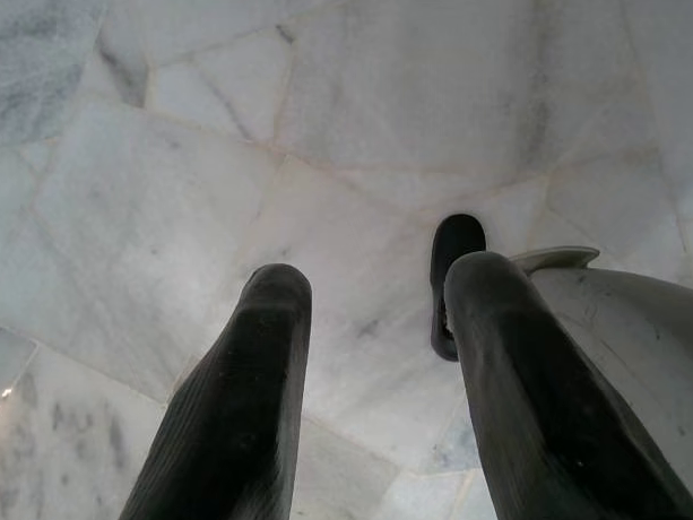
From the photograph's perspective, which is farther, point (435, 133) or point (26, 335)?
point (26, 335)

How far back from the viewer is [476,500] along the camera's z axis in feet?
2.117

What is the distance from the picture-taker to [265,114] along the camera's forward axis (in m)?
0.644

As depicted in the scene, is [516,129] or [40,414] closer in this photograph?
[516,129]

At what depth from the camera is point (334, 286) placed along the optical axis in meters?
0.647

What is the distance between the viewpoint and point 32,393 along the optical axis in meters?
0.705

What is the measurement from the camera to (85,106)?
67.0cm

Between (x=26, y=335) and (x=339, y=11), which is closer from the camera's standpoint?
(x=339, y=11)

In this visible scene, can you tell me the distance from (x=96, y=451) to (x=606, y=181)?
2.734 feet

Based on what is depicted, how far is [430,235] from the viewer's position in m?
0.630

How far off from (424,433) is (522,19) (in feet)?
1.893

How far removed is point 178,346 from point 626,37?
0.747 metres

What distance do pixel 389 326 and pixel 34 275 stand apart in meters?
0.539

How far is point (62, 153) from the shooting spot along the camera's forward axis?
26.72 inches

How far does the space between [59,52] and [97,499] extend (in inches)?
26.39

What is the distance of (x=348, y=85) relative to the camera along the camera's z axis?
630 millimetres

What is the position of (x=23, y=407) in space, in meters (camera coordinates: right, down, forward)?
(-0.498, 0.227, 0.708)

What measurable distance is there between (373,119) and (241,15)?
0.770 ft

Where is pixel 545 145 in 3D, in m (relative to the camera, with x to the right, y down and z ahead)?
(0.265, -0.153, 0.610)

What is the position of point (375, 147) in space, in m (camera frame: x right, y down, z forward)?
(0.040, -0.154, 0.631)

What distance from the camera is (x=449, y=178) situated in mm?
623
